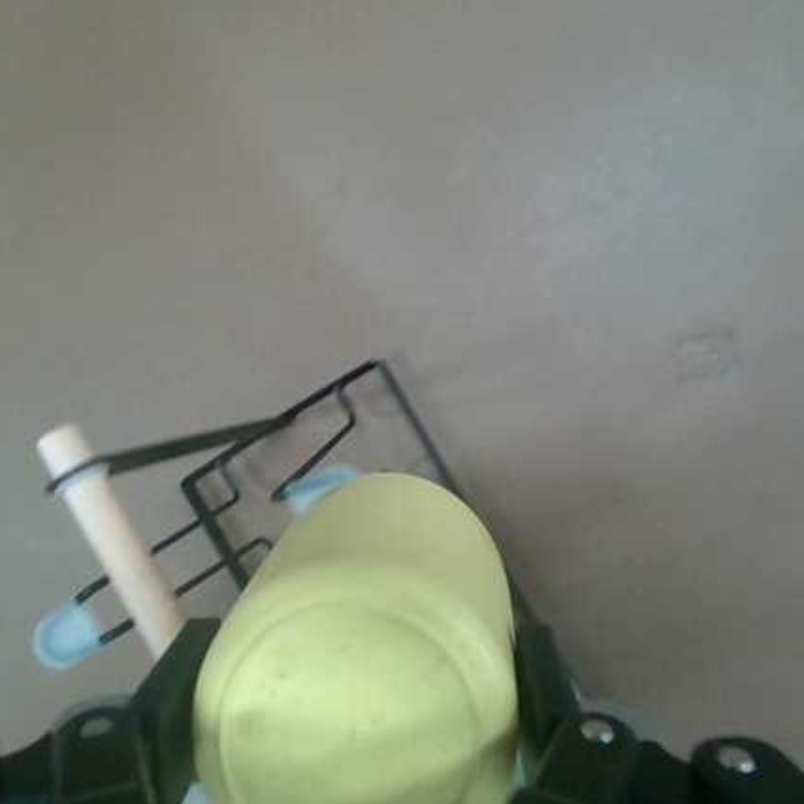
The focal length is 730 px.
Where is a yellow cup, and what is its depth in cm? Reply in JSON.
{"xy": [354, 693], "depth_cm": 12.2}
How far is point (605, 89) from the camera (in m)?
0.352
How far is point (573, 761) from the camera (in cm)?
10.5
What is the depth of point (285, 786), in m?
0.122
